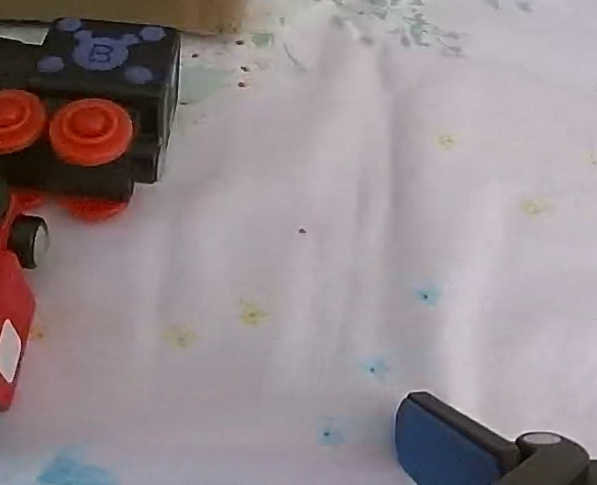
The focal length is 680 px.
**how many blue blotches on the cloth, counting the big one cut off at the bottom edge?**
There are four blue blotches on the cloth.

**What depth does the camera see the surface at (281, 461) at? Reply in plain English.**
Relative to the camera, the surface at (281, 461) sits at a depth of 14.8 cm.

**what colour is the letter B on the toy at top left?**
Blue-purple

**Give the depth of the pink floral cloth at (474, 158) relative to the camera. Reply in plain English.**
Relative to the camera, the pink floral cloth at (474, 158) sits at a depth of 20.3 cm.

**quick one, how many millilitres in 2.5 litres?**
2.5 litres is 2500 millilitres.

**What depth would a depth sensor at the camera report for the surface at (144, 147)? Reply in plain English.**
In camera coordinates, the surface at (144, 147) has a depth of 16.0 cm.

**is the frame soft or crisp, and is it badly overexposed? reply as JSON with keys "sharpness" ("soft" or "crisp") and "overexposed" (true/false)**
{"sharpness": "soft", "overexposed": false}

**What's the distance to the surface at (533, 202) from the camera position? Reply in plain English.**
Measured from the camera, the surface at (533, 202) is 19.9 cm away.

